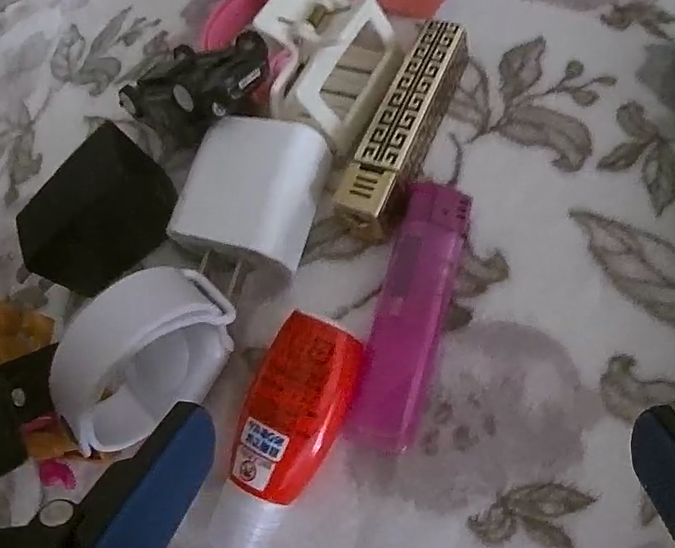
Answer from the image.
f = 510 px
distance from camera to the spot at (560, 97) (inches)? 6.3 inches
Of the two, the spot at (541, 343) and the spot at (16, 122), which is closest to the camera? the spot at (541, 343)
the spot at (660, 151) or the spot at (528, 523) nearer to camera the spot at (528, 523)
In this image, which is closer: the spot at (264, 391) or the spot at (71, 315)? the spot at (264, 391)
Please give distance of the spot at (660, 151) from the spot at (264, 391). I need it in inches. 6.0 inches
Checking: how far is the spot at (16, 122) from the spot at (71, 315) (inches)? 5.2 inches
